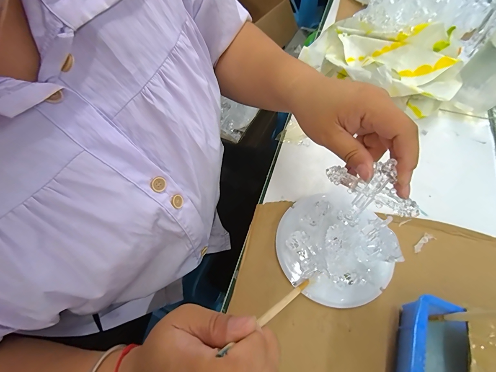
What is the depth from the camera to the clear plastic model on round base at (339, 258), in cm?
28.9
